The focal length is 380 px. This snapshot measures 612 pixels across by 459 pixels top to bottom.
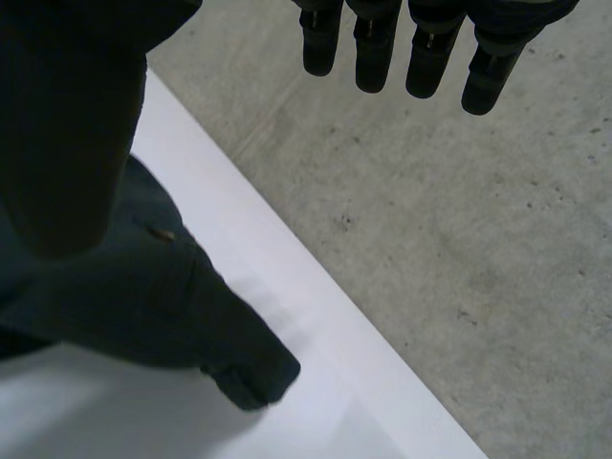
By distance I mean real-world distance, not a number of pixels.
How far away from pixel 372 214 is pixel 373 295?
11.4cm

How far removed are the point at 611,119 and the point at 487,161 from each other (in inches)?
5.11

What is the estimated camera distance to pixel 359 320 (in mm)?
513

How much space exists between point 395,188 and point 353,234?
0.087 meters

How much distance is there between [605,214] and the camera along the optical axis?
42.0 centimetres

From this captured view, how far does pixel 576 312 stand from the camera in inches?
17.10

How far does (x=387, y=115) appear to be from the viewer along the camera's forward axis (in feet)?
1.672

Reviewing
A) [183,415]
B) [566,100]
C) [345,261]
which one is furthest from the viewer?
[345,261]

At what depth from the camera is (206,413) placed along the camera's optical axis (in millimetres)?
266

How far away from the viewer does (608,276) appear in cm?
42.2

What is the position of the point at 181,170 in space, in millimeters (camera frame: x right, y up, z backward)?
(-157, 72, -486)

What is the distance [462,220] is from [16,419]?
0.466 m

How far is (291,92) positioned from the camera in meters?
0.568

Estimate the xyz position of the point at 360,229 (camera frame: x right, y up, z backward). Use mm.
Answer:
(82, -4, -533)

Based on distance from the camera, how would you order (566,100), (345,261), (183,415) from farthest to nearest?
(345,261), (566,100), (183,415)

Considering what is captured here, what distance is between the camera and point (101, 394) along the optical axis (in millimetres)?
233

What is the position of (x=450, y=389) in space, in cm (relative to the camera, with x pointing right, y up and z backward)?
(19.6, -21.6, -49.5)

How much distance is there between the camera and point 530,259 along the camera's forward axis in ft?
1.482

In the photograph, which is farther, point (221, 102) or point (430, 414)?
point (221, 102)

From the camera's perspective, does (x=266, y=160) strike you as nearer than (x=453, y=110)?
No

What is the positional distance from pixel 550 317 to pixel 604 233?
113 millimetres

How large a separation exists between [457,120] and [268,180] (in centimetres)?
28.2

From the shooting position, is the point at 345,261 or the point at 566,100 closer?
the point at 566,100
